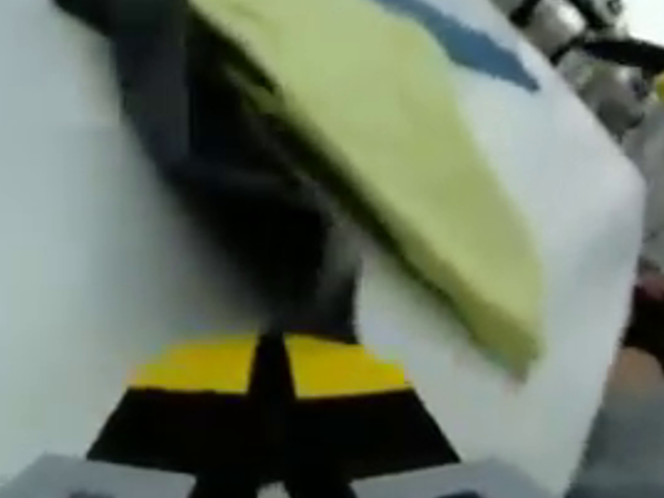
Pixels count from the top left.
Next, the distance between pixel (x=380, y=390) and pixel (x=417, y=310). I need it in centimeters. 14.4
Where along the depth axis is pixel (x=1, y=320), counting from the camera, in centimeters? 12.2
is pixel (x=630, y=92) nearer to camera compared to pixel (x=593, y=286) No
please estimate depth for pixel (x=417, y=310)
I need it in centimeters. 23.6
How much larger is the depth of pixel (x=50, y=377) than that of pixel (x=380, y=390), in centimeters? 3.0
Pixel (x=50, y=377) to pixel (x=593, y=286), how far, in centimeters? 38.1
